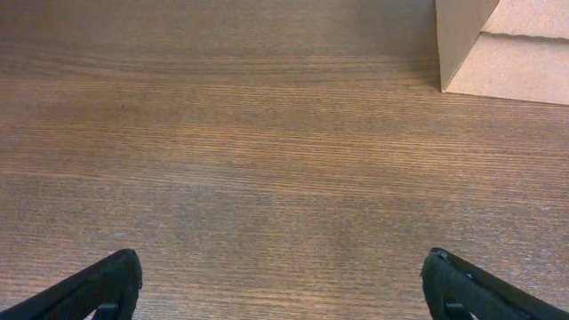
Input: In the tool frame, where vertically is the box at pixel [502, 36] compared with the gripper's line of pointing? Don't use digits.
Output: Six centimetres up
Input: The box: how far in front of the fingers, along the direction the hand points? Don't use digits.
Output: Twelve centimetres
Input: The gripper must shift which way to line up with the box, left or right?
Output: Right
